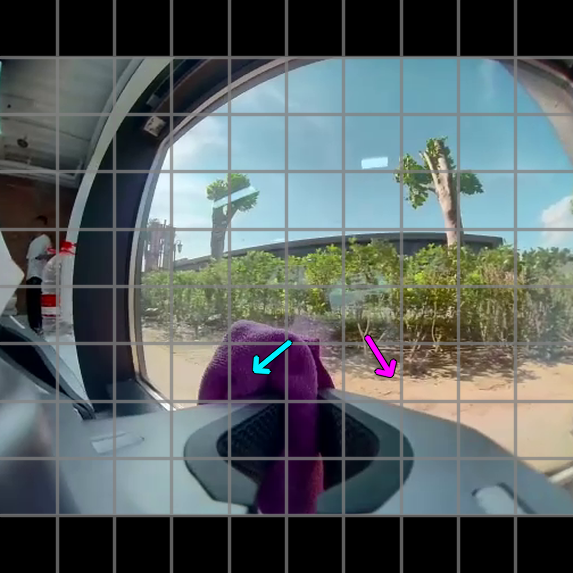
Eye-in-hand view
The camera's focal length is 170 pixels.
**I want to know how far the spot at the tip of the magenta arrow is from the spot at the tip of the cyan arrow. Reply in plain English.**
I'd say 87.9 centimeters.

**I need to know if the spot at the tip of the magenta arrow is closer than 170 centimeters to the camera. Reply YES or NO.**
YES.

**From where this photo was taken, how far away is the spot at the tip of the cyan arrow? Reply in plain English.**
Around 9.1 centimeters.

